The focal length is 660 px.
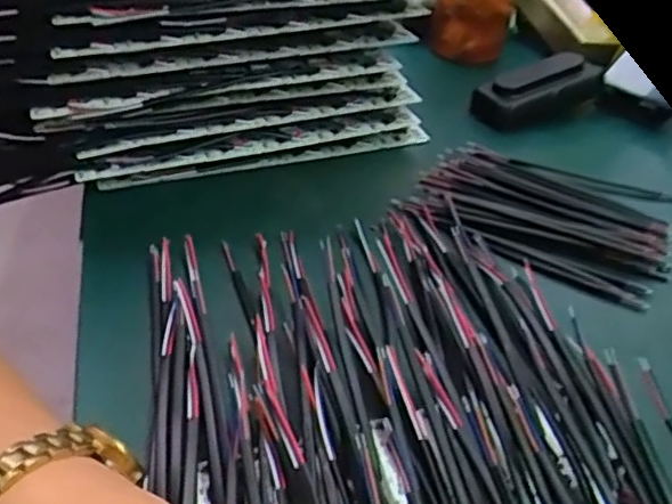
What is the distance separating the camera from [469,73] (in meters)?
0.595

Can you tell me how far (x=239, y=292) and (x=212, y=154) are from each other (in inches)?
5.36

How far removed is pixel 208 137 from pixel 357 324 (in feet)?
0.630

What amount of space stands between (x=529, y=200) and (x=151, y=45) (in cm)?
25.5

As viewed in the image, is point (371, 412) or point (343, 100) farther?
point (343, 100)

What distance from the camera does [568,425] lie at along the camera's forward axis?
0.282 metres

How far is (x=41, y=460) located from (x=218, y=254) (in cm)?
19.6

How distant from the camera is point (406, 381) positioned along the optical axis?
291mm

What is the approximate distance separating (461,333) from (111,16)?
0.269 meters

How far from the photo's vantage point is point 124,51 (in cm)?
40.3

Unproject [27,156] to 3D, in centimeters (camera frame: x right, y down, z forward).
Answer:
(-19.6, -6.1, 41.8)

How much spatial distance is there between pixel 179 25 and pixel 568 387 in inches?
11.78

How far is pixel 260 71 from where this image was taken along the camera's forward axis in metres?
0.437

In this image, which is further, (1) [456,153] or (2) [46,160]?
(1) [456,153]

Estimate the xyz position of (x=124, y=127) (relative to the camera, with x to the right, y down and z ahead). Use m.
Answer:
(-0.135, -0.080, 0.421)

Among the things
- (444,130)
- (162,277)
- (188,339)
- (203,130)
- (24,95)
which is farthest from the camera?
(444,130)

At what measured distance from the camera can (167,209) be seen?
430mm

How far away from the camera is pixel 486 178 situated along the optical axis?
0.438m

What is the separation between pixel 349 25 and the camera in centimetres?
43.3

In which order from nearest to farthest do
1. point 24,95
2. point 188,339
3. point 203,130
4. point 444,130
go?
point 188,339
point 24,95
point 203,130
point 444,130

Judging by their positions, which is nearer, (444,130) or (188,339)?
(188,339)

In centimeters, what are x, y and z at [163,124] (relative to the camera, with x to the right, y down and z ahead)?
(-11.3, -8.3, 43.0)

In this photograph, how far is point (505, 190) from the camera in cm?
42.5
